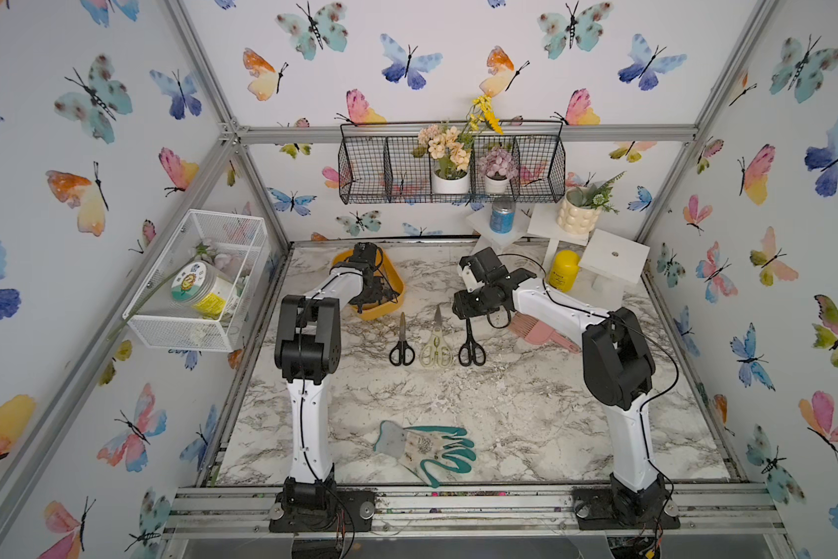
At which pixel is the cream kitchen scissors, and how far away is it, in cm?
(437, 349), 98.3 cm
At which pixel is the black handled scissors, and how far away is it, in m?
(403, 352), 0.983 m
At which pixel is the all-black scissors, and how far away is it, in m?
(469, 352), 0.983 m
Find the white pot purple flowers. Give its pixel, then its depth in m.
(498, 166), 0.899 m
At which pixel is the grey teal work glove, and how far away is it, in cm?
(416, 446), 82.1 cm
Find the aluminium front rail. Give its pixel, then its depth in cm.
(194, 511), 76.5 cm
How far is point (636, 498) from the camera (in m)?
0.640
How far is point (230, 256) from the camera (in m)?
0.776
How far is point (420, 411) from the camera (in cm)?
88.7
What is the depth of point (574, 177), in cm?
110.1
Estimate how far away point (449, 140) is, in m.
0.825
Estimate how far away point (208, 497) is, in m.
0.781
